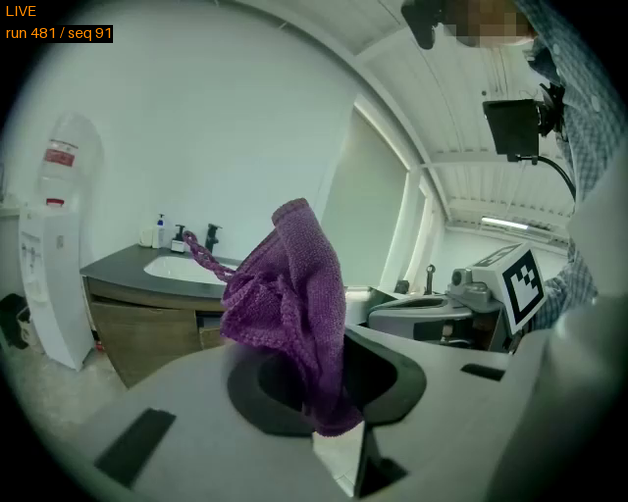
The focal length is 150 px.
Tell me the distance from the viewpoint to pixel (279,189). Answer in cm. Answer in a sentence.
The camera is separated from pixel (279,189) by 92.6 cm.
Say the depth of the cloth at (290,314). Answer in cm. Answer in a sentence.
In this image, the depth of the cloth at (290,314) is roughly 6.8 cm.
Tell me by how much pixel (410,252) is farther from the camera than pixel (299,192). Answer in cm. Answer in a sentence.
From the camera, pixel (410,252) is more distant than pixel (299,192) by 176.2 cm.
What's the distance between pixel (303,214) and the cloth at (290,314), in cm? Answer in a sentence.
Between pixel (303,214) and the cloth at (290,314), the distance is 5.0 cm.
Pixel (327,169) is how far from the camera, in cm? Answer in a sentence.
The range from the camera to pixel (327,169) is 109.7 cm.
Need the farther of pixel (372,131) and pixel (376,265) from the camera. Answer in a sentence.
For pixel (372,131) versus pixel (376,265), the deeper object is pixel (376,265).
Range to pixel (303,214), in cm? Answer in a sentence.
In this image, the depth of pixel (303,214) is roughly 7.2 cm.
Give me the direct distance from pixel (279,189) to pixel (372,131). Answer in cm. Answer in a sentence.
Between pixel (279,189) and pixel (372,131), the distance is 150.3 cm.
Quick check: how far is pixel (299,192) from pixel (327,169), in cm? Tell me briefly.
Straight-line distance, pixel (299,192) to pixel (327,169): 32.1 cm.
